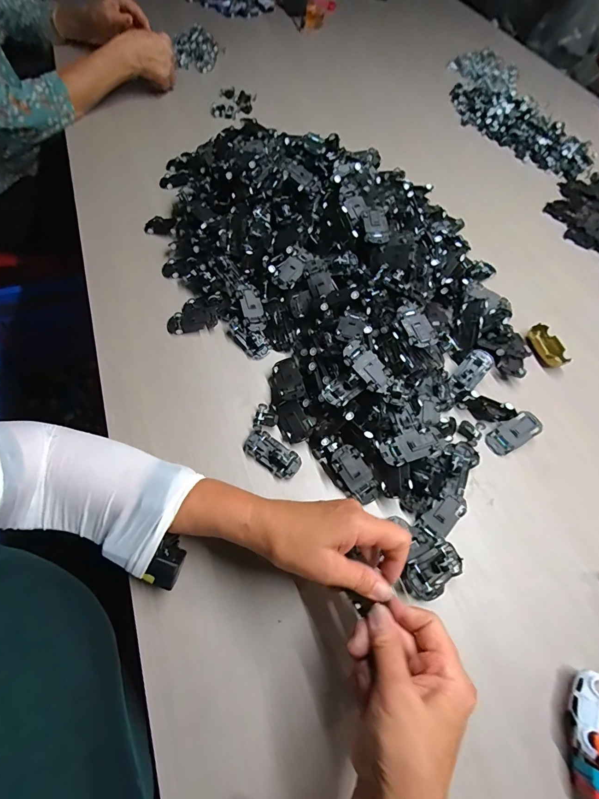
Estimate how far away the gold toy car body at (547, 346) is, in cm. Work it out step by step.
Endpoints: (531, 326), (561, 367)
True span ~ 6.7 cm
Span in the image = sqrt((561 - 531)**2 + (367 - 326)**2) = 51 px
Focal length ~ 360 px
Depth = focal length * true span / span in the image = 360 * 6.7 / 51 = 47.3 cm
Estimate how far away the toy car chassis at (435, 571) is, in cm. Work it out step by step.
Endpoints: (405, 592), (457, 552)
True span ~ 6.4 cm
Span in the image = sqrt((457 - 405)**2 + (592 - 552)**2) = 66 px
Depth = focal length * true span / span in the image = 360 * 6.4 / 66 = 34.9 cm
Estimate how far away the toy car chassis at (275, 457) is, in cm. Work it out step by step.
Endpoints: (247, 436), (297, 472)
True span ~ 6.8 cm
Span in the image = sqrt((297 - 247)**2 + (472 - 436)**2) = 62 px
Depth = focal length * true span / span in the image = 360 * 6.8 / 62 = 39.5 cm
